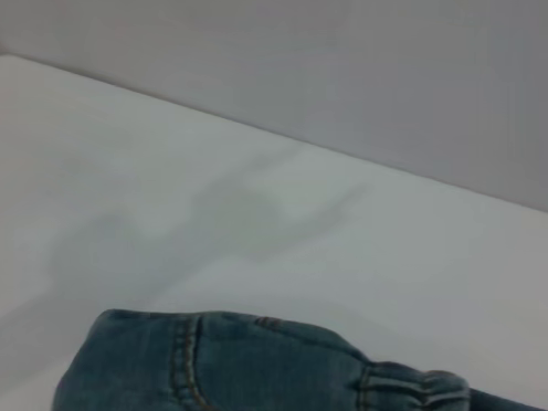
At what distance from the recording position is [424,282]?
1.146 feet

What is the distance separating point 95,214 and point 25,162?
0.11 meters

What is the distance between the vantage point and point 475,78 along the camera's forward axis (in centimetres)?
33.9

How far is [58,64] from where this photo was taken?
64.3 centimetres

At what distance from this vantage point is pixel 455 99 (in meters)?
0.36

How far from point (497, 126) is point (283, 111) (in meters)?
0.16

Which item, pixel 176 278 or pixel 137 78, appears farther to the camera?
pixel 137 78

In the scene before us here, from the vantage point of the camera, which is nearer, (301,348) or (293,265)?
(301,348)

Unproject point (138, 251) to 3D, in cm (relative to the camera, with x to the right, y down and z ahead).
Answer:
(-8.5, 2.9, 41.7)

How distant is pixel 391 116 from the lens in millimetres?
396

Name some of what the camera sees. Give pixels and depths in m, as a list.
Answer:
- shorts (256,399): 0.284 m

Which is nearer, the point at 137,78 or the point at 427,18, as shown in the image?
the point at 427,18

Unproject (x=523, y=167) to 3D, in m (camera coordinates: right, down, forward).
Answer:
(0.132, -0.020, 0.358)

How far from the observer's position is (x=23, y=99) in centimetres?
60.8

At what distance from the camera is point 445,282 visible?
0.35m

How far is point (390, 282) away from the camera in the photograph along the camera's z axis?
35.4 centimetres

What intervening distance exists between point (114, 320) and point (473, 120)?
0.698 feet

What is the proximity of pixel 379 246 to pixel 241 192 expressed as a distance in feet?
0.35
